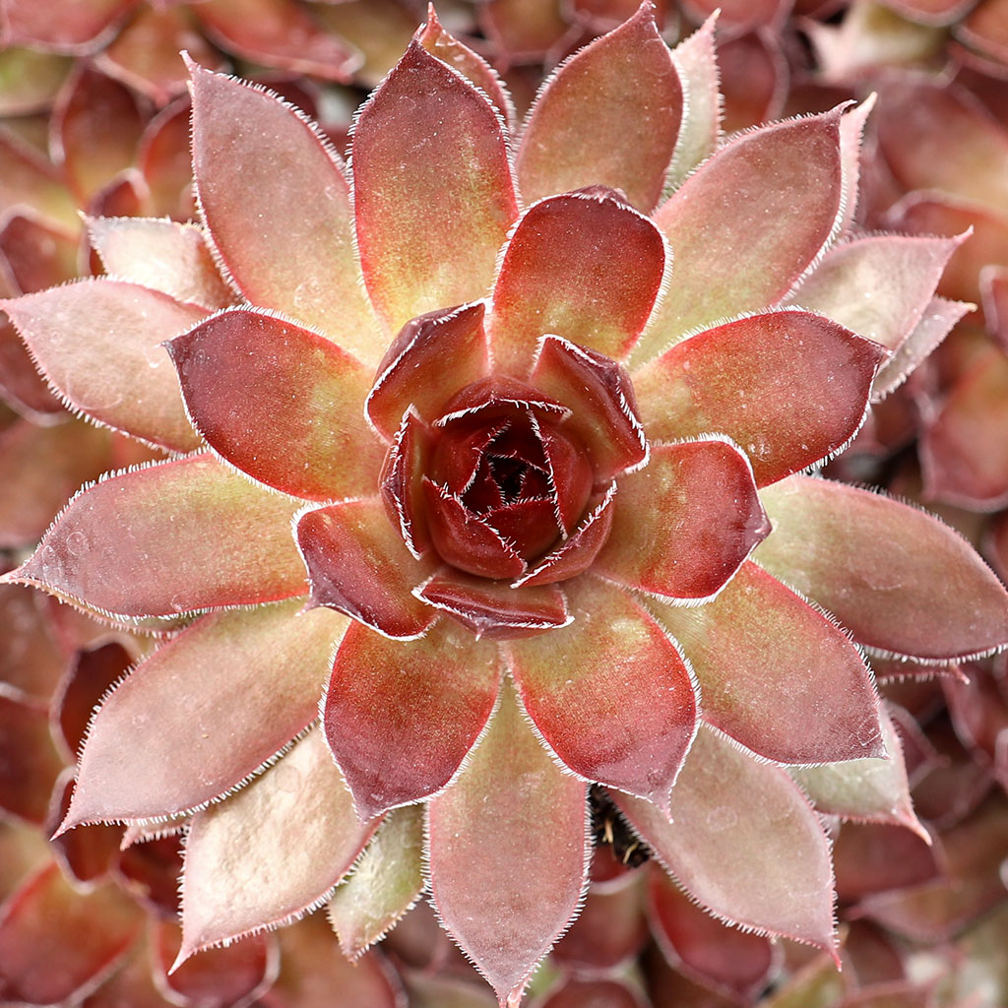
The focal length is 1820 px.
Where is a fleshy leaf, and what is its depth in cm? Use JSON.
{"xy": [280, 210], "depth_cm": 14.6}
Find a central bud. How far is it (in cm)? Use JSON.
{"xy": [503, 476], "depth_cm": 14.3}
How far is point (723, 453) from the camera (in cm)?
13.6
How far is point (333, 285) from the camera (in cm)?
14.9
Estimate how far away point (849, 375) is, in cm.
13.6
